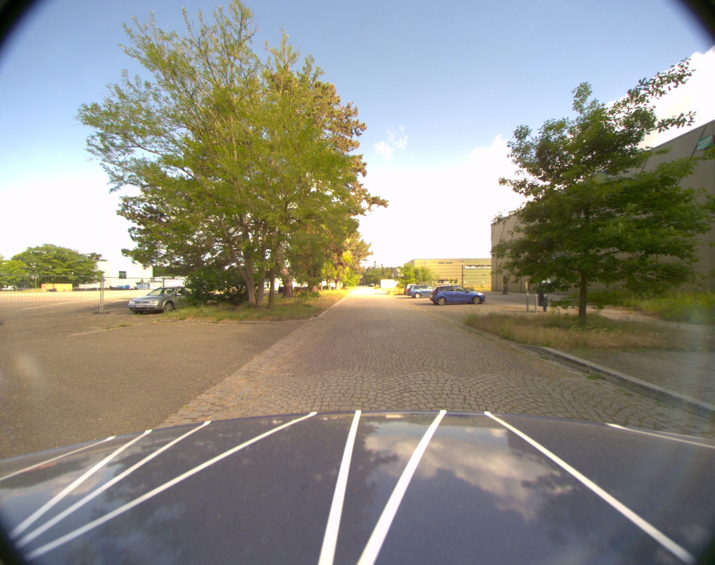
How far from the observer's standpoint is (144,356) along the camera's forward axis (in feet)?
19.4

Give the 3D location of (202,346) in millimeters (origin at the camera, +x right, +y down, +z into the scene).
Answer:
(-4372, 1692, 6999)

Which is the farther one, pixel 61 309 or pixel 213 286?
pixel 61 309

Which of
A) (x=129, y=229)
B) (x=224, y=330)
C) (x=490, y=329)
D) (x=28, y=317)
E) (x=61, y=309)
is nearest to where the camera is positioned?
(x=490, y=329)

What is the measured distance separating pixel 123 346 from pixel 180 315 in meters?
4.68

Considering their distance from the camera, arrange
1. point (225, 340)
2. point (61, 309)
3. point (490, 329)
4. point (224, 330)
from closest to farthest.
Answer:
point (225, 340) < point (490, 329) < point (224, 330) < point (61, 309)

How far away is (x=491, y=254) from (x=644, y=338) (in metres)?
4.31

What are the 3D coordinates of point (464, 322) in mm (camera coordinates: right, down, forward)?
(4190, 1488, 9932)

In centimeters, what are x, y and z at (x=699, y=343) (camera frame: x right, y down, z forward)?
(776, 133, 572)

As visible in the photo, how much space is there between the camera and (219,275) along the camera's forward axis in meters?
15.1

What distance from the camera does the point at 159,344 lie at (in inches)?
284

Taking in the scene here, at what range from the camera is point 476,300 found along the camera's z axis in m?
18.6

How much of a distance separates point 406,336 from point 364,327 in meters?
2.11

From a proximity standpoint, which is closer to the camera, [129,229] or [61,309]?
[129,229]

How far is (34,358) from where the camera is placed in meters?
5.80

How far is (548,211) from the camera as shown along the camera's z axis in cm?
806

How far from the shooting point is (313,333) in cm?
920

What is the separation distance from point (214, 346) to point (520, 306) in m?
17.4

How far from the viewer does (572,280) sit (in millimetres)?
7338

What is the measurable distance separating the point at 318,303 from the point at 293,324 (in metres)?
7.36

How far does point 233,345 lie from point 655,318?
1620 centimetres

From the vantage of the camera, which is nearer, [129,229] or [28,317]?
[28,317]

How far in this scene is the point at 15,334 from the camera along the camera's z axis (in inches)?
343
